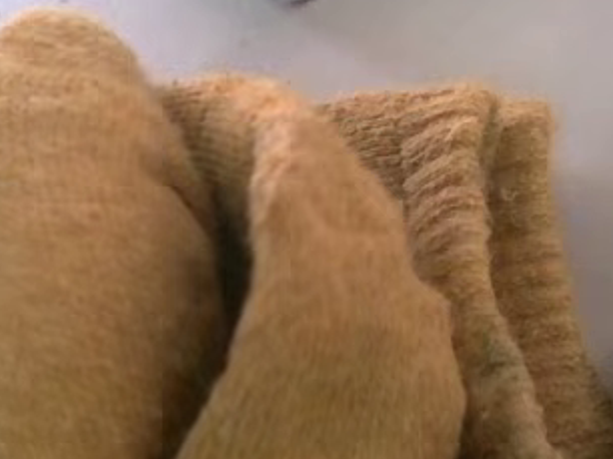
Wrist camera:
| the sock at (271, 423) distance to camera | 6.0 centimetres |
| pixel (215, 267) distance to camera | 7.4 centimetres |
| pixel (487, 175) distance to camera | 10.4 centimetres |
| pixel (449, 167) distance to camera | 9.7 centimetres |
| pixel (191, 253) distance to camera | 7.1 centimetres |
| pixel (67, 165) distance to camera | 6.9 centimetres |
